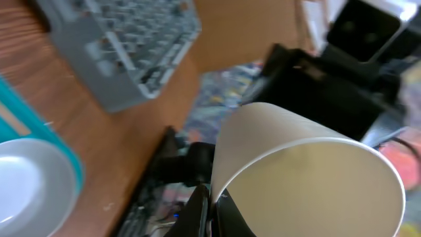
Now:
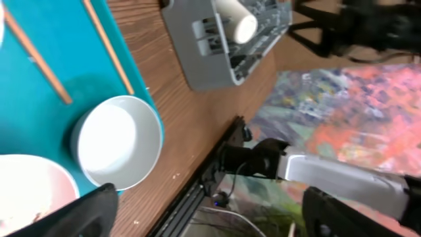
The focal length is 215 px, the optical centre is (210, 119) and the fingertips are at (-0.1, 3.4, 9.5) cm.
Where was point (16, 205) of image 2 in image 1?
out of view
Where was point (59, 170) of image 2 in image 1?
out of view
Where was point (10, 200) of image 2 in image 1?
out of view
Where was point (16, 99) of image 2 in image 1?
out of view
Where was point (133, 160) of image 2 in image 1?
[44, 207]
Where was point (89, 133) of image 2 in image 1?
out of view
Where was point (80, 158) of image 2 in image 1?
out of view
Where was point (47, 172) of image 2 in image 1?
out of view
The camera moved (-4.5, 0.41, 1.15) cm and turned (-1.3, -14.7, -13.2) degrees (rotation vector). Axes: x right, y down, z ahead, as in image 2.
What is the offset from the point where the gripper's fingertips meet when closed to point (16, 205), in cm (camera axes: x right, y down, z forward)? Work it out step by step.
In image 1: out of view, so can't triangulate
Estimated depth ≈ 21.3 cm
Right of the camera ≈ -19.5 cm
Down from the camera ≈ 8.7 cm
From the fingertips = (right, down, depth) - fingertips = (-19.5, 8.7, 21.3) - (-0.1, 3.4, 9.5) = (-19.4, 5.3, 11.8) cm
Is that point where the fingertips would close? no
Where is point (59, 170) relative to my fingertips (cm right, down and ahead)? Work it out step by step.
In image 1: out of view, so can't triangulate
Estimated depth ≈ 21.3 cm
Right of the camera ≈ -15.2 cm
Down from the camera ≈ 5.2 cm
From the fingertips = (right, down, depth) - fingertips = (-15.2, 5.2, 21.3) - (-0.1, 3.4, 9.5) = (-15.1, 1.8, 11.8) cm
Is that point where the fingertips would close? no
